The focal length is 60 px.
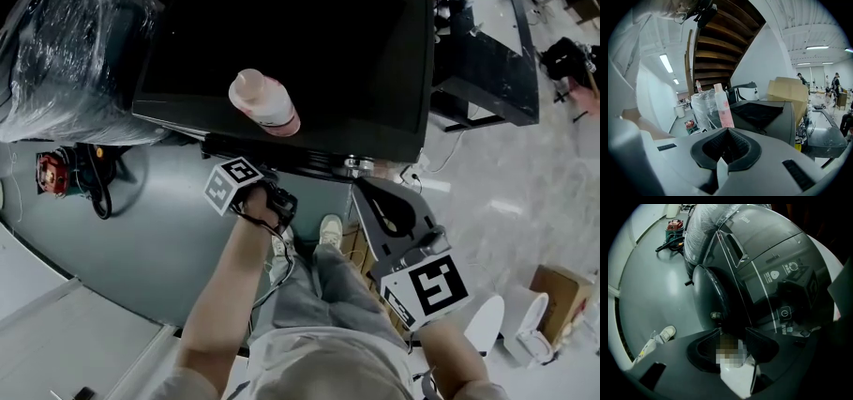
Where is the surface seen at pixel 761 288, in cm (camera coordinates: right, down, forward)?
(4.5, -1.9, 7.8)

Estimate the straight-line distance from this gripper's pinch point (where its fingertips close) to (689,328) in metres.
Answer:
0.728

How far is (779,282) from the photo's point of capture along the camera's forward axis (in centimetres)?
5.7

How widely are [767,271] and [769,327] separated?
0.089 meters

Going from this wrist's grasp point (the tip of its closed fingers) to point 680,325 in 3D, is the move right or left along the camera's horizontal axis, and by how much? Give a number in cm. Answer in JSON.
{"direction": "left", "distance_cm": 59.9}

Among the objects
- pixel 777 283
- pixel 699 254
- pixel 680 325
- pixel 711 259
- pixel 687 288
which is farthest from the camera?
pixel 687 288

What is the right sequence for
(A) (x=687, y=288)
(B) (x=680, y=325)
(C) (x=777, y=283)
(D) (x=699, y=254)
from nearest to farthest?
1. (C) (x=777, y=283)
2. (D) (x=699, y=254)
3. (B) (x=680, y=325)
4. (A) (x=687, y=288)

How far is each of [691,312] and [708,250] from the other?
0.675 meters

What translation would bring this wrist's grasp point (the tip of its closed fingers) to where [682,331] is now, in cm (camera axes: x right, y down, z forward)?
(-58.6, 30.9, 41.1)

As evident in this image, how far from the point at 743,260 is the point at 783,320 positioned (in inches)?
4.43

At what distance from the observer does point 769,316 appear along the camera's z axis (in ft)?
0.250

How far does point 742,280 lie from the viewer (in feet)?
0.328

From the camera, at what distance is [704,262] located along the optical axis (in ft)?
0.748

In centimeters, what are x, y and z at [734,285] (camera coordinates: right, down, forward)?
(0.7, -3.3, 11.9)

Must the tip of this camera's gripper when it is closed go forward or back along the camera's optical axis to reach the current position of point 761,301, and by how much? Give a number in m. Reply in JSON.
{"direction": "back", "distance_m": 0.027}

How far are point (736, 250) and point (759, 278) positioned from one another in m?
0.076

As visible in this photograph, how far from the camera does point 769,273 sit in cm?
6.4

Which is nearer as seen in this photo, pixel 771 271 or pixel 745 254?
pixel 771 271

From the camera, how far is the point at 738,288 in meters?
0.114

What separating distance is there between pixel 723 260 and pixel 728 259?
26 mm

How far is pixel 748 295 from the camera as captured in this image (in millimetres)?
99

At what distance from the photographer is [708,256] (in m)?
0.195

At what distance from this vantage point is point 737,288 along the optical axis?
0.115 m

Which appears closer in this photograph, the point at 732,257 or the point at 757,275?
the point at 757,275

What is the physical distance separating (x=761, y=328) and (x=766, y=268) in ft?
0.322

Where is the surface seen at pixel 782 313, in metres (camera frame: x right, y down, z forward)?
(0.068, 0.016, 0.061)

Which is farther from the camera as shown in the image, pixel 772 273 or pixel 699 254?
pixel 699 254
